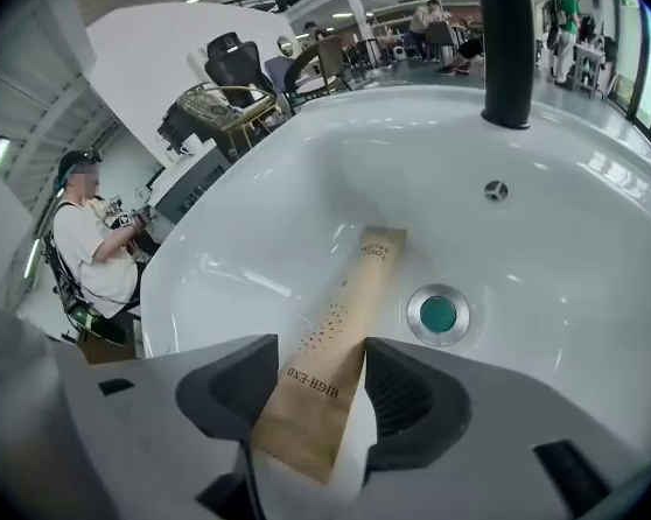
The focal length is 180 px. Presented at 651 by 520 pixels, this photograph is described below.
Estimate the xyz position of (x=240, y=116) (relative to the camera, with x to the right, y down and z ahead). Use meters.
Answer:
(-0.425, -0.720, 0.683)

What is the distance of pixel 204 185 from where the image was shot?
71.6 centimetres

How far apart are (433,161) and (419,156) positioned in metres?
0.013

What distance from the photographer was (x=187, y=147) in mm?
630

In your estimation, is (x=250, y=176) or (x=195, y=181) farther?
(x=195, y=181)

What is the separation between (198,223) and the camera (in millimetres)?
188

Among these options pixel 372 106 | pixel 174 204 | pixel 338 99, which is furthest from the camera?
pixel 174 204

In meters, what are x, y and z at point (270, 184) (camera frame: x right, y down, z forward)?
(-0.061, -0.083, 0.182)

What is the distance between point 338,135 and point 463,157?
0.127 meters

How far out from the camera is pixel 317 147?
18.2 cm

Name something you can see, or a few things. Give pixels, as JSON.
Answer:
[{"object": "long brown paper packet", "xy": [348, 316]}, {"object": "drain", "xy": [438, 314]}]

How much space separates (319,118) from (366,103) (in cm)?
6.8

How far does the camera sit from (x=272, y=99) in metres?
0.749

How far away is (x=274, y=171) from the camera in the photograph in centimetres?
18.4

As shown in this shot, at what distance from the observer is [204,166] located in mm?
654

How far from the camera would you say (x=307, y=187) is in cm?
19.3

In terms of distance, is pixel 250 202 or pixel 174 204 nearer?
pixel 250 202

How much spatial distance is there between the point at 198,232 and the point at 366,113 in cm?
23.8
